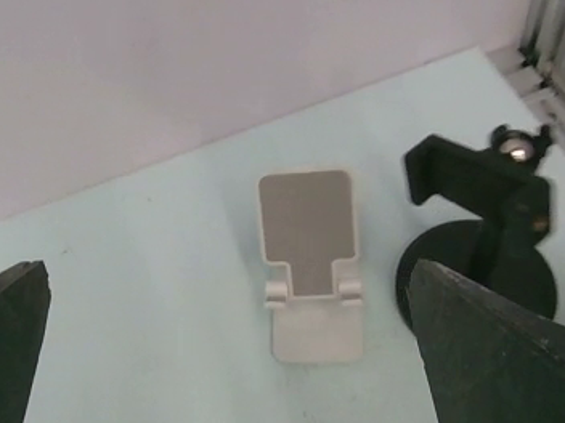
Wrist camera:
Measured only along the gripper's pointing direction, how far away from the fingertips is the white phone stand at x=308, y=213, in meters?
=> 0.173
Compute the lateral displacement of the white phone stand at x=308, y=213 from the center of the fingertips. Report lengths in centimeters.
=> 5.1 right
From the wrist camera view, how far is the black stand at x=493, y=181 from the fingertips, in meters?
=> 0.201
